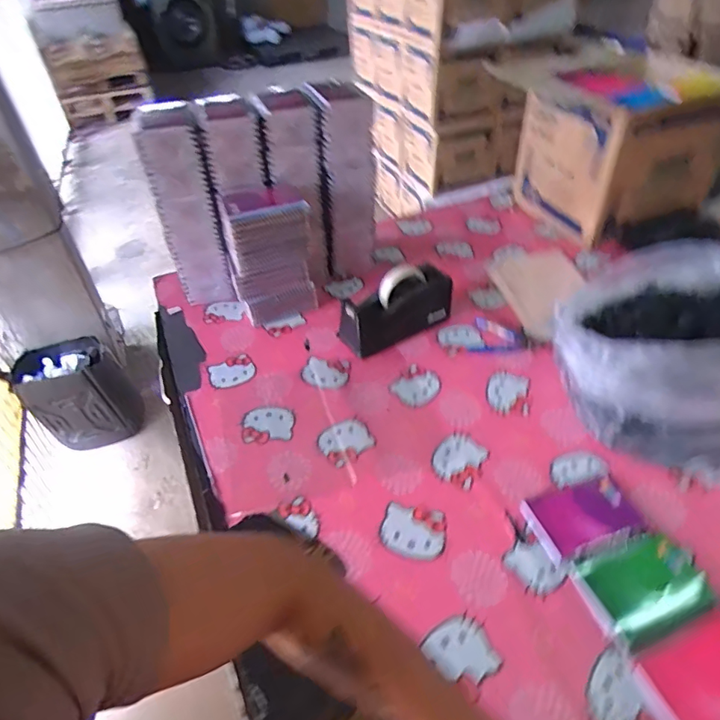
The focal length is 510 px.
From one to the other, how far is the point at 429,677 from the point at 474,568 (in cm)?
27.7

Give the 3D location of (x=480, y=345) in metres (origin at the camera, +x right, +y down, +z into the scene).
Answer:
(0.216, -0.026, 0.921)

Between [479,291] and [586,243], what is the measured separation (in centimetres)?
30.5

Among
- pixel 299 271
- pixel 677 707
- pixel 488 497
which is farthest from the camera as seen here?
pixel 299 271

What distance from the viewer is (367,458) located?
75.0cm

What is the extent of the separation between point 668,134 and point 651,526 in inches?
30.32

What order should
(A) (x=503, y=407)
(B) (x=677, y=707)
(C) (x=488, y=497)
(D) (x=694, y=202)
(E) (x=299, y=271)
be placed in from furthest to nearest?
1. (D) (x=694, y=202)
2. (E) (x=299, y=271)
3. (A) (x=503, y=407)
4. (C) (x=488, y=497)
5. (B) (x=677, y=707)

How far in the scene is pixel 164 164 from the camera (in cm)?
86.8

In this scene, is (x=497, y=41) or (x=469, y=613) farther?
(x=497, y=41)

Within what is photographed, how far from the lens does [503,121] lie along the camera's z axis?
2.495 m

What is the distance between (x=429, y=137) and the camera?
245.2 cm

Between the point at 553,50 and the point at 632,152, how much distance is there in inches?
65.96

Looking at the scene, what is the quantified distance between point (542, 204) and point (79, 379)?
158.9 cm

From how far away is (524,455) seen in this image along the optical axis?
73.6cm

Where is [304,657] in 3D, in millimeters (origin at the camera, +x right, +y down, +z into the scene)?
(-42, 222, 384)

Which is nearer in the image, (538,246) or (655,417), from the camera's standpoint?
(655,417)

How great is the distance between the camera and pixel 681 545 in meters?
0.622

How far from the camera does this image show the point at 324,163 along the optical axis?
0.943 meters

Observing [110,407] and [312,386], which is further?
[110,407]

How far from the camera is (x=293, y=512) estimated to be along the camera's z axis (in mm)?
689

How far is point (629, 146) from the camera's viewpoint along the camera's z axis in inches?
38.70

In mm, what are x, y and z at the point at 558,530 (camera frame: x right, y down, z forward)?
(250, 215, 648)

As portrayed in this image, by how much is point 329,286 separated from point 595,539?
656 millimetres
